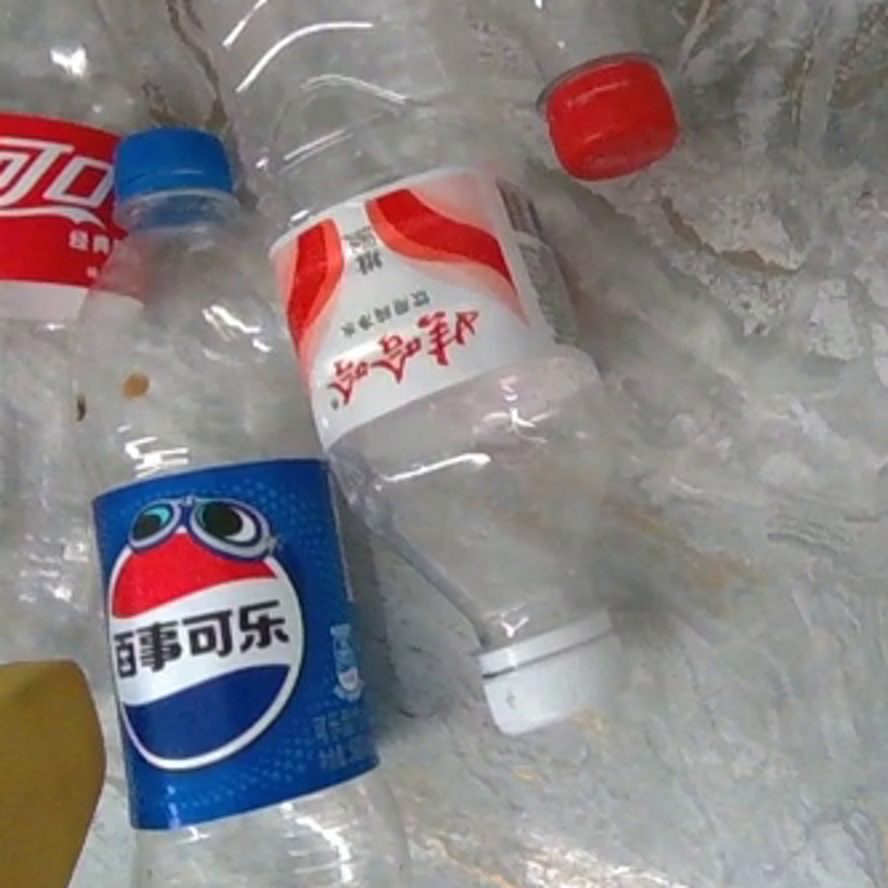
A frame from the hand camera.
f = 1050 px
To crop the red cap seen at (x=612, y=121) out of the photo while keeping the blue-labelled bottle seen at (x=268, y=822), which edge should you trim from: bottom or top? top
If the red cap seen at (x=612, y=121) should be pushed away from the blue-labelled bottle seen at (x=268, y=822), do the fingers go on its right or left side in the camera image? left
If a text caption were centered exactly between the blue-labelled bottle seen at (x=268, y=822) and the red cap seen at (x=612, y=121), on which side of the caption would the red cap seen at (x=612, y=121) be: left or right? right
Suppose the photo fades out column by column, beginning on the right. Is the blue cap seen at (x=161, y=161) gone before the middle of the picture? no
